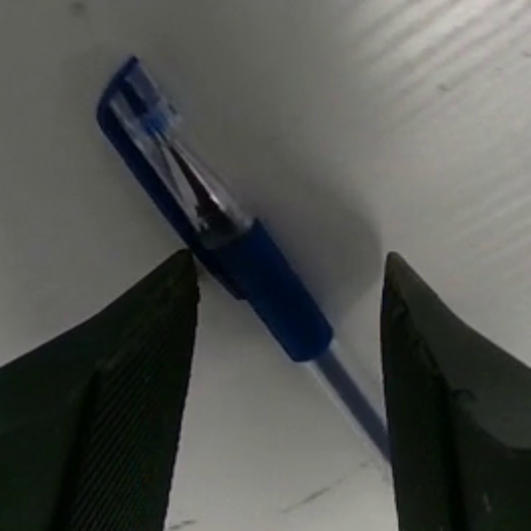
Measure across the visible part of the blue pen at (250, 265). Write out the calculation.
Actual span ≈ 1.2 cm
Edges: (226, 284), (276, 247)
Span in pixels = √((276 − 226)² + (284 − 247)²) = 62 px
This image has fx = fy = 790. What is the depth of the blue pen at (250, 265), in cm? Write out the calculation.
Distance from the camera = focal length × actual span ÷ span in pixels = 790 × 1.2 ÷ 62 = 15.3 cm
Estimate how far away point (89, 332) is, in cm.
10.3
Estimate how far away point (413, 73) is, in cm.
13.8
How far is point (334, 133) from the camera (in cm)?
14.1
